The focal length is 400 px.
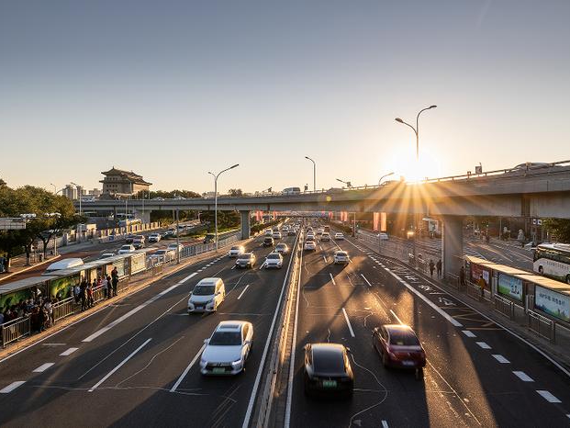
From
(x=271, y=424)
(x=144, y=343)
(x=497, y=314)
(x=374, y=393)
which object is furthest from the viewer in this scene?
(x=497, y=314)

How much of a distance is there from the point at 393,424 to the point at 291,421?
2910mm

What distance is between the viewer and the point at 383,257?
54.2 m

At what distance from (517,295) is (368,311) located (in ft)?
29.8

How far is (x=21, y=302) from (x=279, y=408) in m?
16.2

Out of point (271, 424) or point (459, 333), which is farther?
point (459, 333)

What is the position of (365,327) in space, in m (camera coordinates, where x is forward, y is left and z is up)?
(21.23, -4.33, -6.08)

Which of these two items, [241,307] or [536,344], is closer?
[536,344]

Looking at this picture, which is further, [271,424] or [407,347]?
[407,347]

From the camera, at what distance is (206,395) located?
13.2 m

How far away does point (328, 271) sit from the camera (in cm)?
4093

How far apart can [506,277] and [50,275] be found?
2819cm

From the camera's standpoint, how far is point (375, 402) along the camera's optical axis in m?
12.6

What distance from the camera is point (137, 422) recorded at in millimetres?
11447

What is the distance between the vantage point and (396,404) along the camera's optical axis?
494 inches

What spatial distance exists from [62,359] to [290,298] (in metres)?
13.5

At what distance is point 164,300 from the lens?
1102 inches

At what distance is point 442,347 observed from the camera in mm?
18125

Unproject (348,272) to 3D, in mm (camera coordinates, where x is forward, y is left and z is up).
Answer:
(40507, -6475, -5967)

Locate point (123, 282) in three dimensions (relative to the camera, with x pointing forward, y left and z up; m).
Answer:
(31.84, 12.89, -5.47)

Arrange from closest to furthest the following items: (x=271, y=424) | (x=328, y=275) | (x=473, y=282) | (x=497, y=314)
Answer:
(x=271, y=424) → (x=497, y=314) → (x=473, y=282) → (x=328, y=275)

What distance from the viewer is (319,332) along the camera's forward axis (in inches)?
788

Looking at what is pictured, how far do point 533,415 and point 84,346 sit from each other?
17836mm
